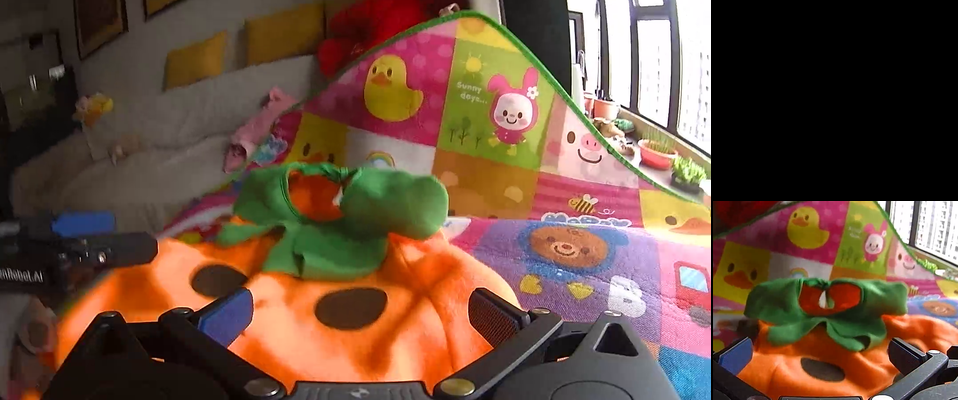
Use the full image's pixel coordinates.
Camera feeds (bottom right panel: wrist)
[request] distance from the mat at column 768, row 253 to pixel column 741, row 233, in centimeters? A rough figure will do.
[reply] Looks like 13 cm.
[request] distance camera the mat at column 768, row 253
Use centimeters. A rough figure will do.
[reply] It's roughly 60 cm from the lens.
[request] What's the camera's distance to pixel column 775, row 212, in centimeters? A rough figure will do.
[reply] I'd say 58 cm.
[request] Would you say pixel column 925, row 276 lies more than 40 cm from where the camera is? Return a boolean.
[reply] True
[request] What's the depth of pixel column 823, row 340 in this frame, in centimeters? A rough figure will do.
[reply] The depth is 28 cm.
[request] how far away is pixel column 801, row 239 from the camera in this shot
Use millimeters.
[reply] Close to 580 mm.
